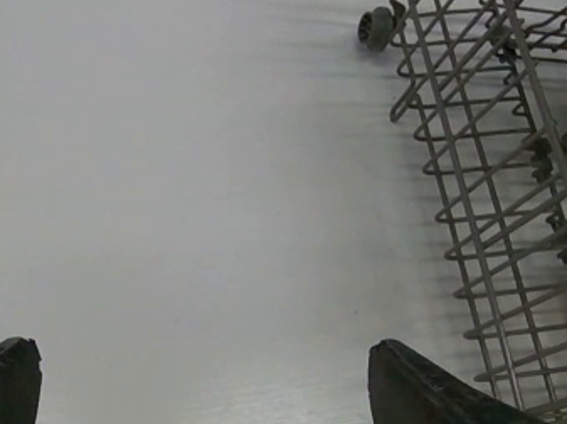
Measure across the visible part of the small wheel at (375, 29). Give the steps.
True size ≈ 3.2 cm
Edges: (367, 46), (386, 9)
Size in pixels = √((386 − 367)² + (46 − 9)²) = 42 px
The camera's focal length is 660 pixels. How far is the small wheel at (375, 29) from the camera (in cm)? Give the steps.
Distance from the camera = focal length × true size ÷ size in pixels = 660 × 3.2 ÷ 42 = 50.3 cm
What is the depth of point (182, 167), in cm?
47.0
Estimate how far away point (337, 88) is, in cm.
53.7
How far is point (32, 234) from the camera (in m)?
0.42
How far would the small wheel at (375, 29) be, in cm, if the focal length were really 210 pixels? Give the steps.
Distance from the camera = focal length × true size ÷ size in pixels = 210 × 3.2 ÷ 42 = 16.0 cm
